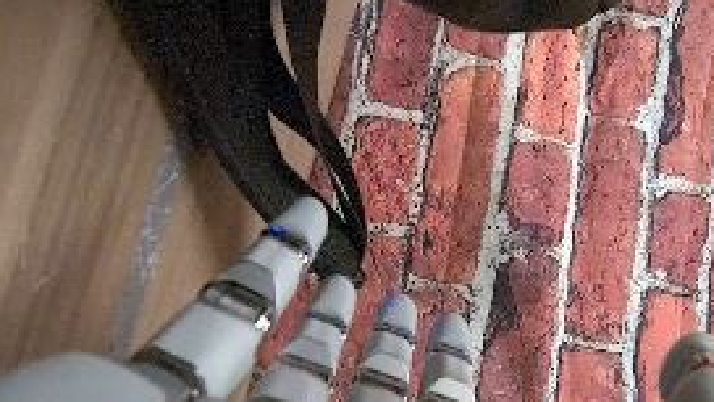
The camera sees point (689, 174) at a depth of 50.7 cm.
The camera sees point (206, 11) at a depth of 21.0 cm.
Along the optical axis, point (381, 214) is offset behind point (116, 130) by 29.8 cm.
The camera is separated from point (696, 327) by 47.0 cm.
